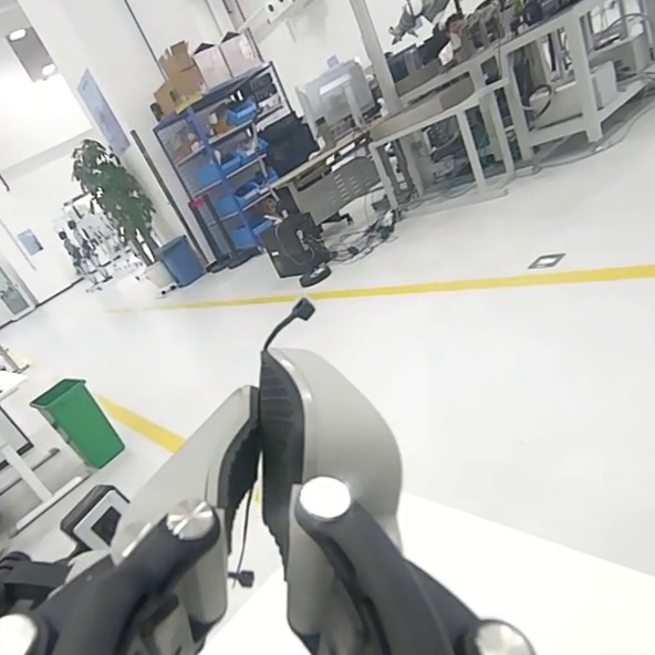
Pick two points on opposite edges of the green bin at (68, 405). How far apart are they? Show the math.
Physical size ≈ 48.8 cm
Edges: (52, 387), (116, 455)
Size in pixels = √((116 − 52)² + (455 − 387)²) = 93 px
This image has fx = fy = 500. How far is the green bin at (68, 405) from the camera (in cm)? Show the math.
Depth = focal length × physical size ÷ size in pixels = 500 × 48.8 ÷ 93 = 262.4 cm
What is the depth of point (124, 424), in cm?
306.4
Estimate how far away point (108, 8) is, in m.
4.80
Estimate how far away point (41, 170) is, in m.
6.77
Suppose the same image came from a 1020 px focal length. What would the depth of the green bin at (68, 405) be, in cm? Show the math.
Depth = focal length × physical size ÷ size in pixels = 1020 × 48.8 ÷ 93 = 535.2 cm
